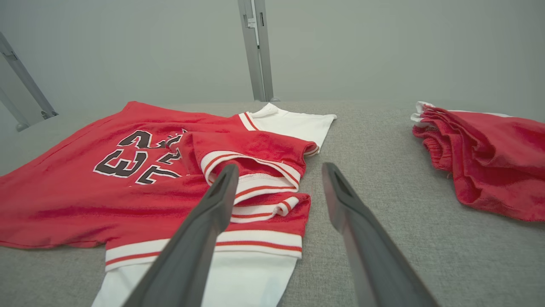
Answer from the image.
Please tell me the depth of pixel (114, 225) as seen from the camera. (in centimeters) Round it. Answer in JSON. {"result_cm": 19}
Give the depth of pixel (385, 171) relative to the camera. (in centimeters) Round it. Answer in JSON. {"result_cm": 23}
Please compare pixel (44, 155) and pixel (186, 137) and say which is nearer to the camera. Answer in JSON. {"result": "pixel (186, 137)"}
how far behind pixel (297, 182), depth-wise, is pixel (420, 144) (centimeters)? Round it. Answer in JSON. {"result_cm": 4}
